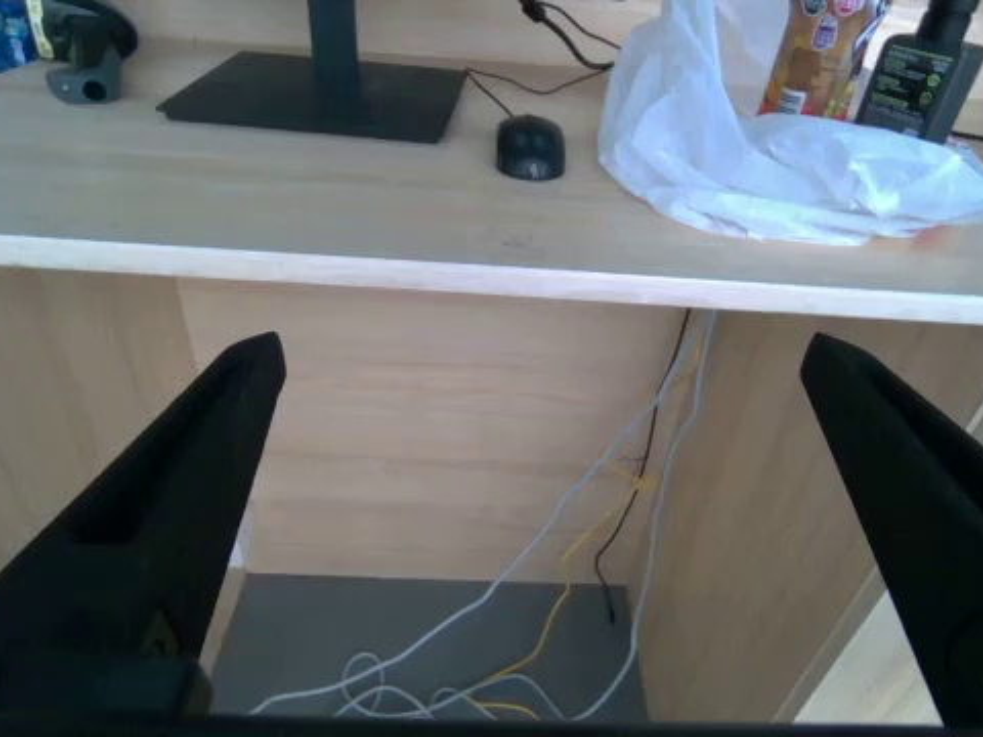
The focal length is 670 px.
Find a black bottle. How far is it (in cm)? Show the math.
Position in the image: (930, 64)
Edges: (883, 47), (971, 85)
Size in the image = sqrt((971 - 883)^2 + (85 - 47)^2) = 96 px
True size: about 6.8 cm
Depth = focal length * true size / size in the image = 670 * 6.8 / 96 = 47.5 cm
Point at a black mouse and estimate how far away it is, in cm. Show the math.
Position in the image: (529, 146)
Edges: (498, 148), (564, 148)
Size in the image = 564 - 498 = 66 px
True size: about 4.7 cm
Depth = focal length * true size / size in the image = 670 * 4.7 / 66 = 47.7 cm
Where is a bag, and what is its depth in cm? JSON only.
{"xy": [789, 177], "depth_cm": 39.4}
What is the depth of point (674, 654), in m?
1.01
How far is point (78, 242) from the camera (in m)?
0.35
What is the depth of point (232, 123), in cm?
50.9
